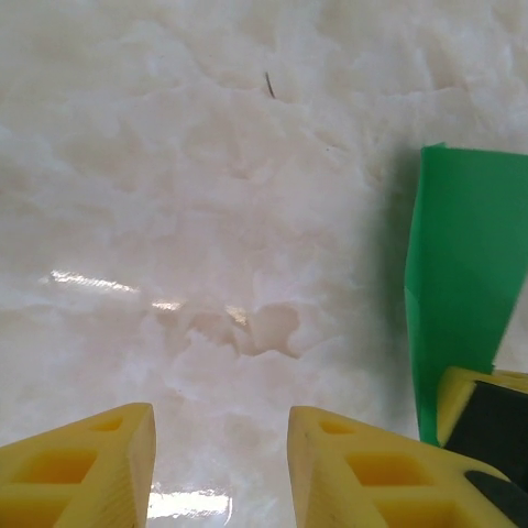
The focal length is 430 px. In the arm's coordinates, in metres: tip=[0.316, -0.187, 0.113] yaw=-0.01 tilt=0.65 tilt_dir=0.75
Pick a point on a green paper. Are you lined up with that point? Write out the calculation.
Green paper: pixel (484, 204)
Spot straight below the gripper: (107, 343)
Gap right in the picture: about 0.168 m
Gap up in the picture: about 0.065 m
Picture right, in the arm's axes = (cos(yaw), sin(yaw)) = (cos(-0.01), sin(-0.01)) = (1.000, -0.010)
Picture up, in the arm's axes = (-sin(yaw), cos(yaw)) = (0.010, 1.000)
Move = gap right * picture right + gap up * picture up = 0.168 * (1.000, -0.010) + 0.065 * (0.010, 1.000) = (0.169, 0.063) m
Goal = tip + move = (0.316, -0.187) + (0.169, 0.063) = (0.485, -0.124) m
Length of the move = sqrt(0.169^2 + 0.063^2) = 0.180 m
Lined up (within 0.02 m)? 0.180 >= 0.02, so no
